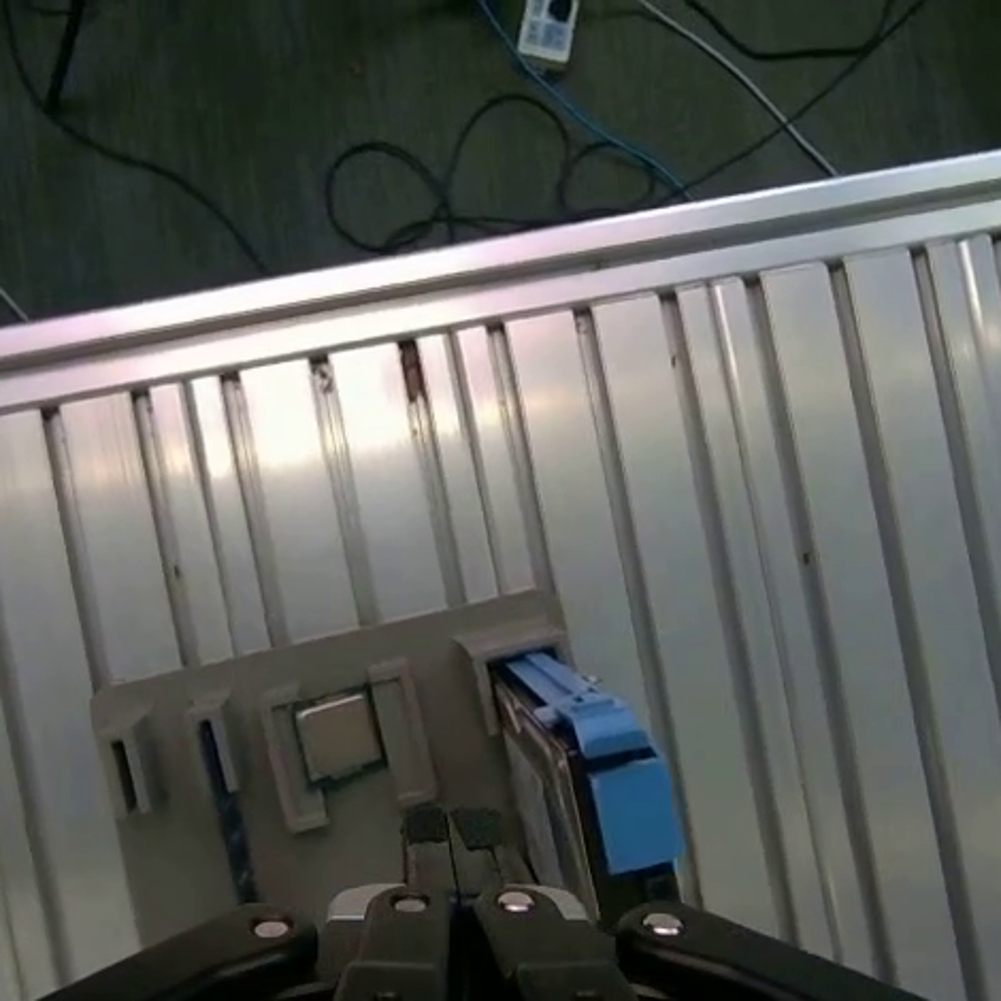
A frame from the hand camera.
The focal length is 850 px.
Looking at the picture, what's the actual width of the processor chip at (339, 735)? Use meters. About 0.031m
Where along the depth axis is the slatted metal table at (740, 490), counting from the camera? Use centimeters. About 38.1cm
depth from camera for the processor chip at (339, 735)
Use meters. About 0.354m
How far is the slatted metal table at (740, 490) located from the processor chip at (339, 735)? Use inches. About 8.2in
